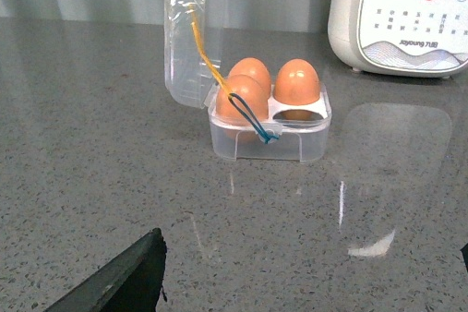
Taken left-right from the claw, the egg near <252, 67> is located 3.4 centimetres to the left.
